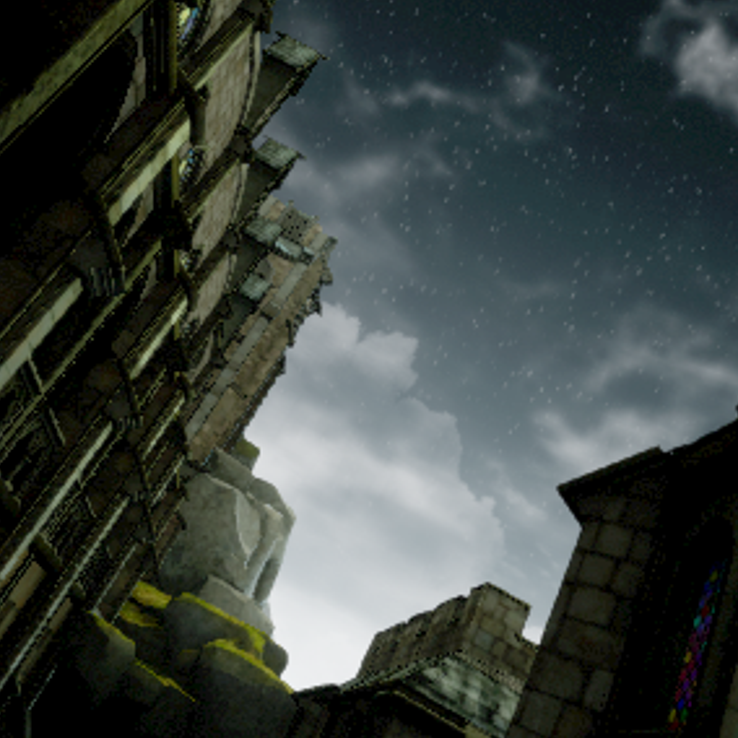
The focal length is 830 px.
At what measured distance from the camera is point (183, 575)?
132 feet

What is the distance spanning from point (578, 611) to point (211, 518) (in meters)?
35.2

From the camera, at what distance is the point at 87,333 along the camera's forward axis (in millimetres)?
13861

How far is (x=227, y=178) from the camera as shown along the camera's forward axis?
2804cm

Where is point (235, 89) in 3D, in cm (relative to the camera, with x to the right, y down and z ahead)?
(-397, -831, 2389)

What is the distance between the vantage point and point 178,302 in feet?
57.2

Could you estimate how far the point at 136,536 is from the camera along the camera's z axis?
88.8 feet

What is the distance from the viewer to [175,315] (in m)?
17.5

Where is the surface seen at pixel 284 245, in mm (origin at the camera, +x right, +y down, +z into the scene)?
(-5125, -7627, 49703)

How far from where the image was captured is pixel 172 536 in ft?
128

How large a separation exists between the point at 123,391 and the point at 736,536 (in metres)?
12.2

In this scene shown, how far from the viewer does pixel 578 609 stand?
812cm

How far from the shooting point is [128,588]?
3229 cm

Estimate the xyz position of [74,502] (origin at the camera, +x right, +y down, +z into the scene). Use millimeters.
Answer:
(-6568, 2873, 19023)
